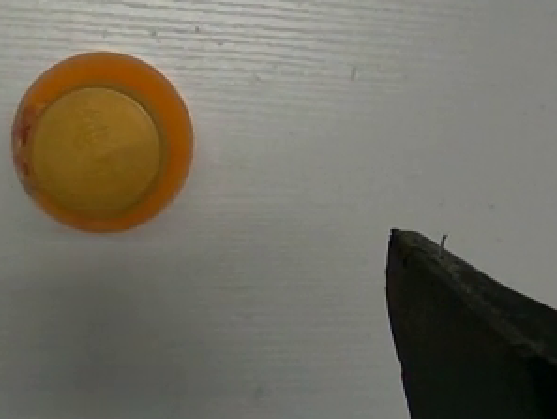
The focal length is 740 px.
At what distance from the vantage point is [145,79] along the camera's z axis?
0.236 m

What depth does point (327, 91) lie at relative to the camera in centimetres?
32.8

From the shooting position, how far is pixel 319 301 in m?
0.341

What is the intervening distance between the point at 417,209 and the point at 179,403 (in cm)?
13.9

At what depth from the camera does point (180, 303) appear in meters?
0.329

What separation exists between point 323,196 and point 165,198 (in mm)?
111

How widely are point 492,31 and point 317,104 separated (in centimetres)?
8.7

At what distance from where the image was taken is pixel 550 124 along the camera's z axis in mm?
351

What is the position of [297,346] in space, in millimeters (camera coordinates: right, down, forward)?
(8, 62, 342)

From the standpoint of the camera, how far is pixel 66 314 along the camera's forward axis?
12.59 inches

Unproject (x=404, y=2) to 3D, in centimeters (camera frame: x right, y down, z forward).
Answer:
(5.6, -9.2, 33.0)

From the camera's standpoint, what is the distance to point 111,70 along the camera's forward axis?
0.231 meters

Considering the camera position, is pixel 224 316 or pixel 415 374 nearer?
pixel 415 374

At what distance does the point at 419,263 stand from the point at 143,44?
0.214 meters

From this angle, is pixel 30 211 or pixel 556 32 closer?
pixel 30 211

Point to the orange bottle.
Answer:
[102,139]

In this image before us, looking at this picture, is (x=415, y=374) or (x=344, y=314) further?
(x=344, y=314)

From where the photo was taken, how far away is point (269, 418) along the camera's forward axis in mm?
344
